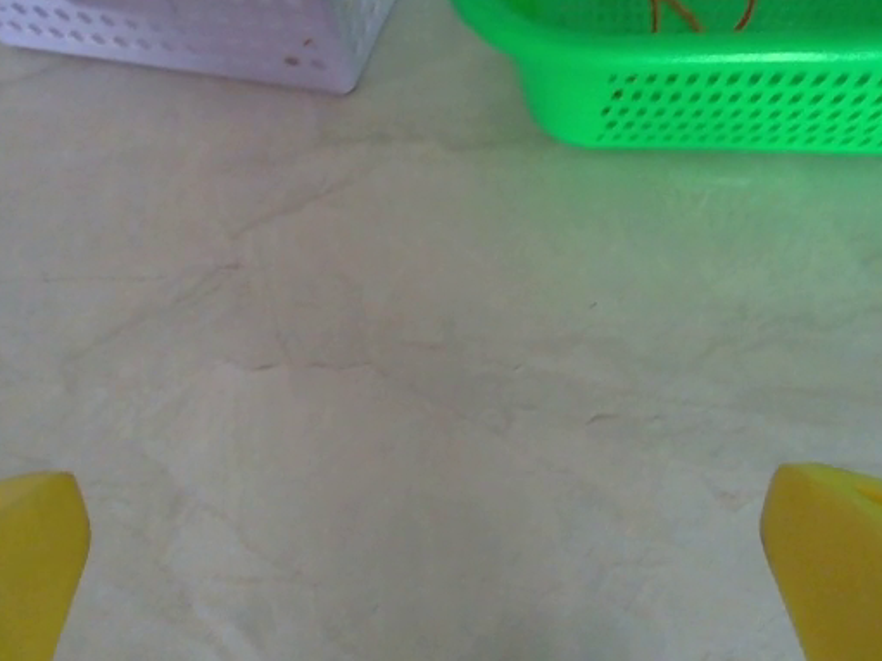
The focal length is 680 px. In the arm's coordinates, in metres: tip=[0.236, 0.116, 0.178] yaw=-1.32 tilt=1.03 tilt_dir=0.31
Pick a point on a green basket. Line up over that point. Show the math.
Green basket: pixel (730, 92)
Spot straight below the gripper: (471, 610)
Gap right in the image ≈ 0.109 m
Gap up in the image ≈ 0.166 m
Image right, in the arm's axes = (cos(yaw), sin(yaw)) = (cos(-1.32), sin(-1.32)) = (0.248, -0.969)
Image up, in the arm's axes = (-sin(yaw), cos(yaw)) = (0.969, 0.248)
Move = gap right · image right + gap up · image up = 0.109 · (0.248, -0.969) + 0.166 · (0.969, 0.248) = (0.188, -0.064) m
Goal = tip + move = (0.236, 0.116) + (0.188, -0.064) = (0.424, 0.052) m
Length of the move = √(0.188² + (-0.064)²) = 0.199 m
Lined up already (within 0.02 m)? 0.199 ≥ 0.02, so no
